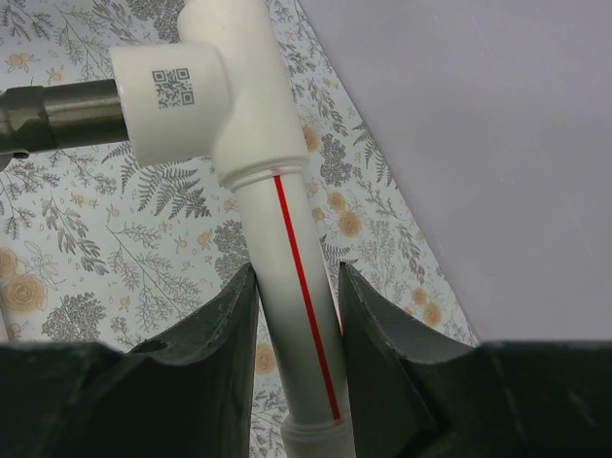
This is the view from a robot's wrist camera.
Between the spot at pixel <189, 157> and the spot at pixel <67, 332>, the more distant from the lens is the spot at pixel <67, 332>.
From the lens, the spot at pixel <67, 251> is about 17.0 in away.
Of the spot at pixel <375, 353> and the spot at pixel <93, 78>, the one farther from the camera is the spot at pixel <93, 78>.
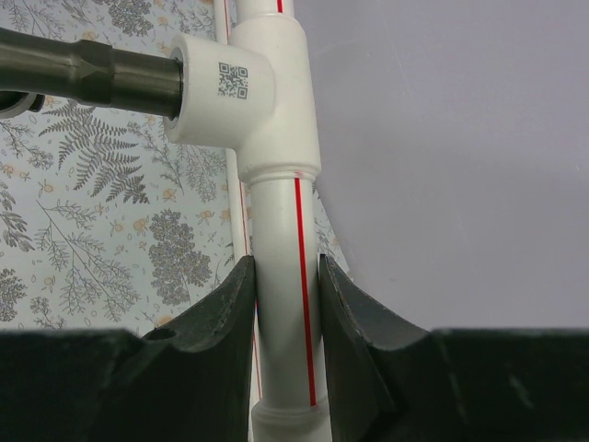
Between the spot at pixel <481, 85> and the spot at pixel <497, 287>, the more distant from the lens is the spot at pixel <497, 287>.
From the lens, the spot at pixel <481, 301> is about 22.1 in away.
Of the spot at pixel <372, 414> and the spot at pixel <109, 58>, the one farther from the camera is the spot at pixel <109, 58>.
